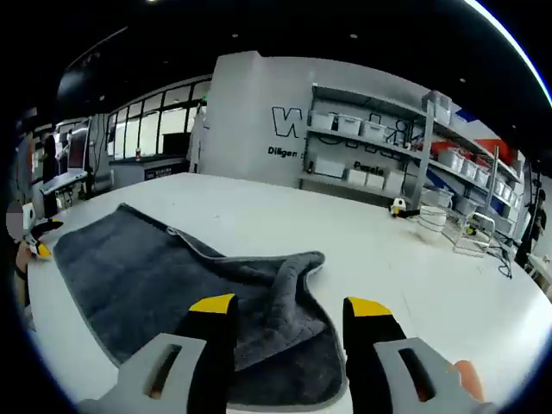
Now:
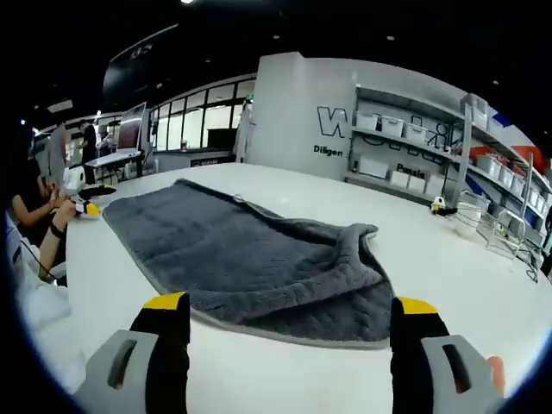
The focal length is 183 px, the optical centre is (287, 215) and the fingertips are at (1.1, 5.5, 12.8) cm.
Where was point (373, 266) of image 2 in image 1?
[315, 312]
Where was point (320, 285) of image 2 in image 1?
[252, 348]
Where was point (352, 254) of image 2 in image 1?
[287, 303]
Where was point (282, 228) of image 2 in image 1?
[215, 268]
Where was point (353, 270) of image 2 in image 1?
[287, 325]
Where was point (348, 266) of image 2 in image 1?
[281, 320]
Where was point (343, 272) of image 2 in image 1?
[277, 330]
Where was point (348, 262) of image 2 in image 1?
[283, 316]
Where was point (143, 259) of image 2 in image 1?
[87, 315]
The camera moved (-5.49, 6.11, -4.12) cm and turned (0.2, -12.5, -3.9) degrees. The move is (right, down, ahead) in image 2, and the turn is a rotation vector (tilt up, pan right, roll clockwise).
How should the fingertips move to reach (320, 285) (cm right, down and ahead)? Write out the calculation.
Same point in image 1: (252, 348)
Lens distortion: too large to triangulate
Depth ≈ 18.6 cm
Right of the camera ≈ 3.6 cm
Down from the camera ≈ 7.5 cm
Offset = (right, down, depth) − fingertips = (3.6, 7.5, 18.6) − (1.1, 5.5, 12.8) = (2.5, 2.0, 5.8) cm
If I closed now, would that point be between the fingertips? no
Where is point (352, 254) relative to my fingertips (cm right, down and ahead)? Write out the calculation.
Same point in image 1: (287, 303)
Lens distortion: too large to triangulate
Depth ≈ 22.5 cm
Right of the camera ≈ 8.5 cm
Down from the camera ≈ 5.0 cm
Offset = (right, down, depth) − fingertips = (8.5, 5.0, 22.5) − (1.1, 5.5, 12.8) = (7.4, -0.5, 9.7) cm
If I closed now, would that point be between the fingertips? no
